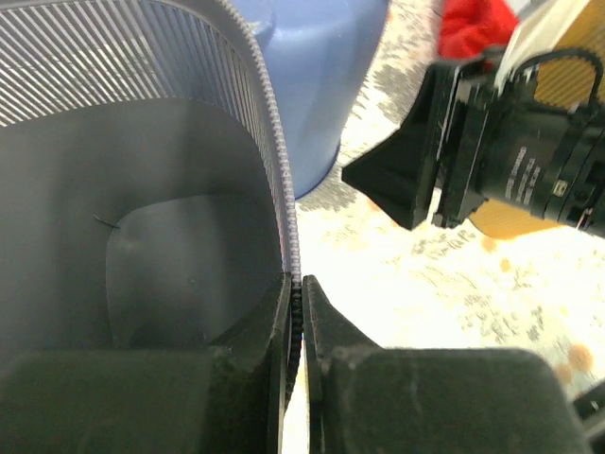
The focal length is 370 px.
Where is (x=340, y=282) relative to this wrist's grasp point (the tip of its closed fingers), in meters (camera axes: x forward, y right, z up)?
(0.332, 0.050, -0.047)

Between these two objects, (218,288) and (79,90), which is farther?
(218,288)

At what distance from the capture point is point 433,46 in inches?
24.08

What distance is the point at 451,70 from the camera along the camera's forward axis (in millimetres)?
180

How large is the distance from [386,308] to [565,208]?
1.054 feet

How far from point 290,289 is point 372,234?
394 mm

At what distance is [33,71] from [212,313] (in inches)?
7.85

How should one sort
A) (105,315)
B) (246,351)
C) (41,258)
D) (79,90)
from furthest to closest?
(105,315) > (41,258) > (79,90) > (246,351)

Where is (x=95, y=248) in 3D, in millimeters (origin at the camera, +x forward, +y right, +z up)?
(309, -178, -14)

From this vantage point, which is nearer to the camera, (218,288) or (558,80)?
(218,288)

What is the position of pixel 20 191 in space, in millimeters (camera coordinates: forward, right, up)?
(247, -194, 28)

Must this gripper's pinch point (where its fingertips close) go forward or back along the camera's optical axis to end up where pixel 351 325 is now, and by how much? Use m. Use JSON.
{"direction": "back", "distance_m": 0.059}

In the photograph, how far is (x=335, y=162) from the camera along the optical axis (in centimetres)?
51.3

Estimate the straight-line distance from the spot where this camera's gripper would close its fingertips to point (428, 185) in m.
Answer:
0.120

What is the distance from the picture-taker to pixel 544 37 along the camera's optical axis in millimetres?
189

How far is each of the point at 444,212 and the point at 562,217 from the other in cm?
6.0

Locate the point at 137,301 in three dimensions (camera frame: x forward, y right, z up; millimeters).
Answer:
(314, -144, -59)

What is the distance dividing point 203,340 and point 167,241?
8.9 centimetres

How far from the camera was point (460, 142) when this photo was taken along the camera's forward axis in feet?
0.648

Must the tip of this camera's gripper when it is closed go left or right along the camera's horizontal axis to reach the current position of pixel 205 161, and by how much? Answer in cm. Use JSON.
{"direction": "left", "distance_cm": 7.1}

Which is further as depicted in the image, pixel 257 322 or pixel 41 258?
pixel 41 258

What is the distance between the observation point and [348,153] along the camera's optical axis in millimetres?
530

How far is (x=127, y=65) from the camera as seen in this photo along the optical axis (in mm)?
218

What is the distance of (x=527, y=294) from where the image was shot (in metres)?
0.528

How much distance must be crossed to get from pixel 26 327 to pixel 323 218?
34.0cm

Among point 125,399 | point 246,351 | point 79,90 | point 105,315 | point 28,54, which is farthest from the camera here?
point 105,315

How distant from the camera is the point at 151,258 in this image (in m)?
0.316
